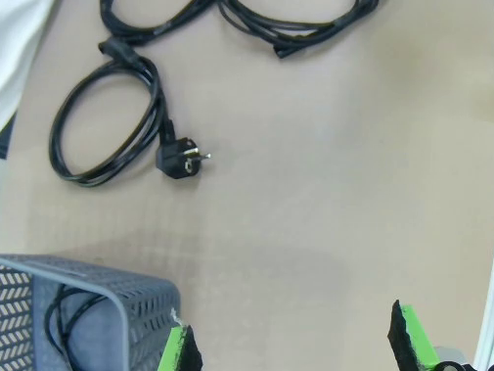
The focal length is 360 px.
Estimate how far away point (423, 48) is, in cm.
32.8
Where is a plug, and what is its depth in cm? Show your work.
Location: (178, 158)
Edge pixels: (165, 174), (193, 141)
Size in pixels = √((193 − 165)² + (174 − 141)²) = 43 px
Actual size ≈ 4.0 cm
Depth = focal length × actual size ÷ size in pixels = 360 × 4.0 ÷ 43 = 33.5 cm
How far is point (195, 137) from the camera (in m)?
0.34
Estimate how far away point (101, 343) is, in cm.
33.7
